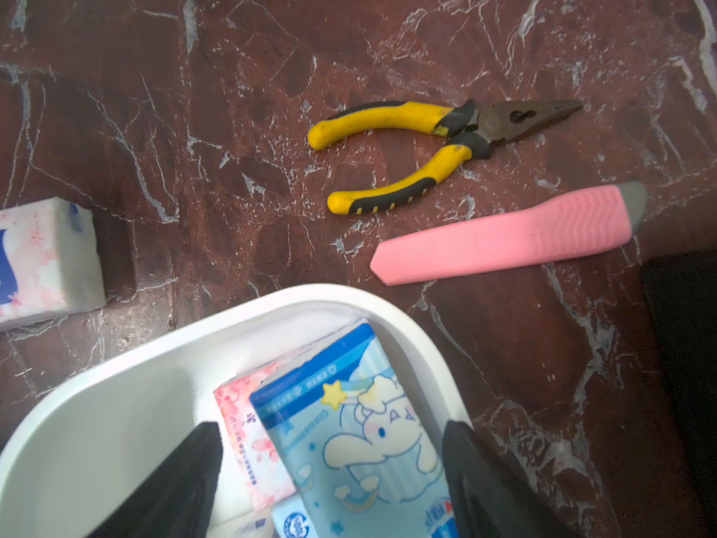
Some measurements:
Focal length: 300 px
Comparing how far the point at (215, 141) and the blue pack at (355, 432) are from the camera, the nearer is the blue pack at (355, 432).
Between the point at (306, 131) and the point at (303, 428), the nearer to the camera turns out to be the point at (303, 428).
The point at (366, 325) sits 11.6 centimetres from the camera.
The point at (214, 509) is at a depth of 15.1 centimetres.
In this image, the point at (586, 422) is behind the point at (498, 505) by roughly 11.2 centimetres.
